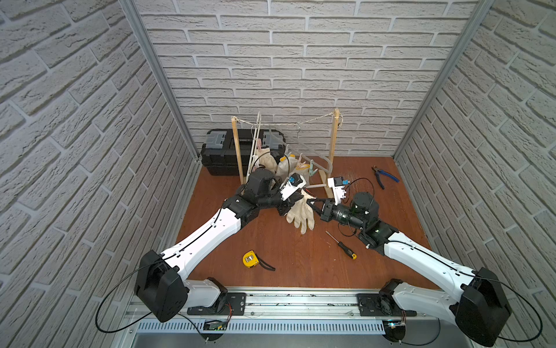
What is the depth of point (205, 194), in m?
1.05
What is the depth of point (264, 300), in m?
0.77
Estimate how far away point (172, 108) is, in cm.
99.6
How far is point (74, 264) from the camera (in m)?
0.55
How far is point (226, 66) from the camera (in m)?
0.89
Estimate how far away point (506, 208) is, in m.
0.64
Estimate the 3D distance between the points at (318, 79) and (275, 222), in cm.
66.8
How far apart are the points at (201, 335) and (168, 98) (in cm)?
95.7
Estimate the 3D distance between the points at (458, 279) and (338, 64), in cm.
81.9
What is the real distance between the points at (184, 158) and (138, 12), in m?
0.63
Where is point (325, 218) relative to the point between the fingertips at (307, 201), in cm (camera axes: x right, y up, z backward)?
4.9, -4.3, 8.3
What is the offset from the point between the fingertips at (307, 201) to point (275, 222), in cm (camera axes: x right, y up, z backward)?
-12.2, -12.5, -22.3
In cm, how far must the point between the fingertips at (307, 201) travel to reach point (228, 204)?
29.2
